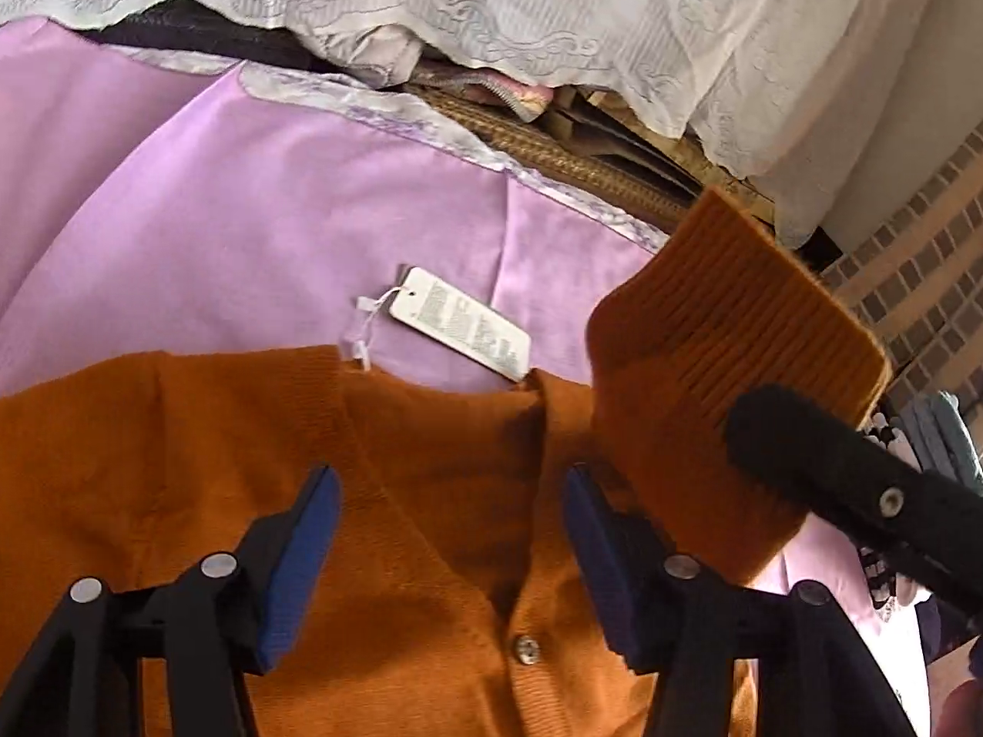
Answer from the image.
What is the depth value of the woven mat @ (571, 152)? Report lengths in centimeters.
Looks like 49 centimeters.
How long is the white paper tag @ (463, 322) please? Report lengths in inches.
I make the white paper tag @ (463, 322) about 4 inches.
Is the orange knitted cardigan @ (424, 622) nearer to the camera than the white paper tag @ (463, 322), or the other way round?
The orange knitted cardigan, it seems.
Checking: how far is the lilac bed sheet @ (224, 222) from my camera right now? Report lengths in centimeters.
It's 24 centimeters away.
